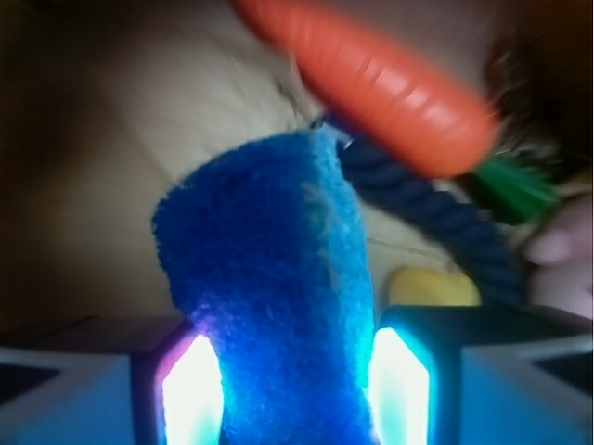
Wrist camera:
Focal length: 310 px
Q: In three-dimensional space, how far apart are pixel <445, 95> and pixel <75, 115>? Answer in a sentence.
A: distance from pixel <445, 95> to pixel <75, 115> is roughly 0.126 meters
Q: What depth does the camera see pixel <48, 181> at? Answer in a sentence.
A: The depth of pixel <48, 181> is 0.103 meters.
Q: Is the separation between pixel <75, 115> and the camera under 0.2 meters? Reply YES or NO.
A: YES
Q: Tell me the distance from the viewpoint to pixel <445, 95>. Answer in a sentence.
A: The distance between the lens and pixel <445, 95> is 0.098 meters.
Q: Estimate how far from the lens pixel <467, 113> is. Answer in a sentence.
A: The range from the camera to pixel <467, 113> is 0.097 meters.
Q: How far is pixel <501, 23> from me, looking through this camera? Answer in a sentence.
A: The camera sees pixel <501, 23> at a depth of 0.101 meters.
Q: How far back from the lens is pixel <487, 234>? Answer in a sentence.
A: Relative to the camera, pixel <487, 234> sits at a depth of 0.112 meters.
